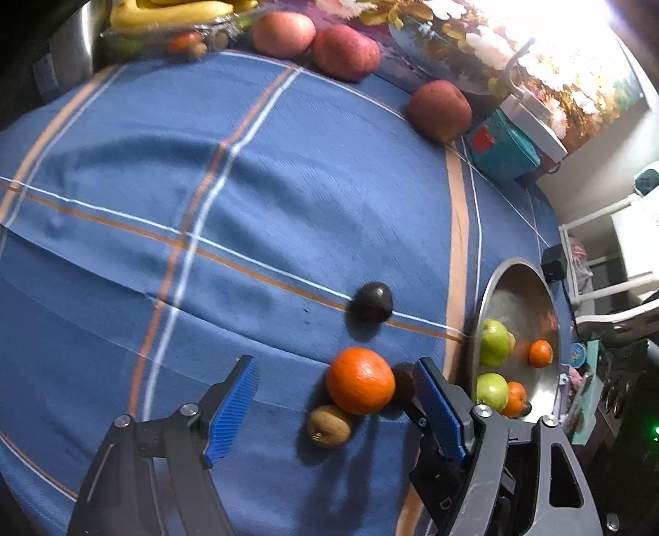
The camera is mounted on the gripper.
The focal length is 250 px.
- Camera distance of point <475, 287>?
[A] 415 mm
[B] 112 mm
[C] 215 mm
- C
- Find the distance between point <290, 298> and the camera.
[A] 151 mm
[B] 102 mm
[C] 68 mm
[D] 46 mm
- A
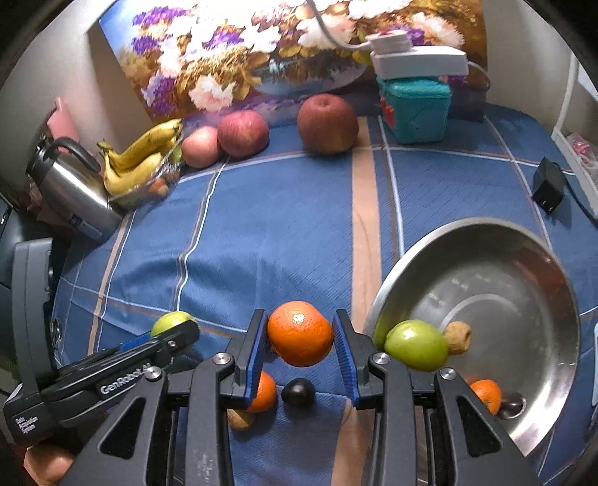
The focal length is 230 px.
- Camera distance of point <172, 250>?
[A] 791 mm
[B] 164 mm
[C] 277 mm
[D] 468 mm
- C
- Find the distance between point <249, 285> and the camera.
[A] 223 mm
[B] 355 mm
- A
